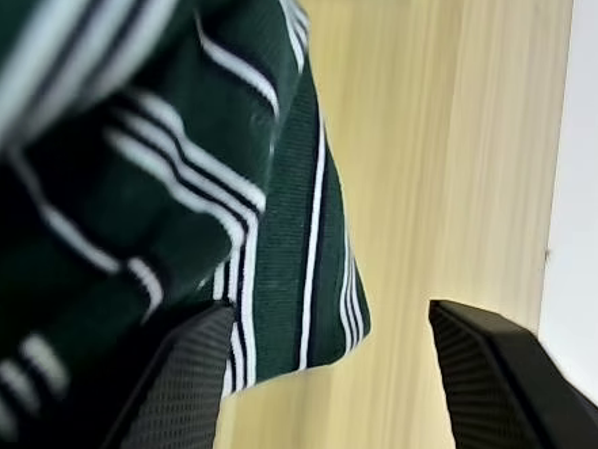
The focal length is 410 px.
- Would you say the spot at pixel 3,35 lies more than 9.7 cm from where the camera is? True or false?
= False.
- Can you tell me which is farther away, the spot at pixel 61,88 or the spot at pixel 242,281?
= spot at pixel 242,281
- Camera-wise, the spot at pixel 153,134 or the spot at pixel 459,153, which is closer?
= spot at pixel 153,134
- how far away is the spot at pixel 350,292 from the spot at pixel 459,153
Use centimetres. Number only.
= 14.5
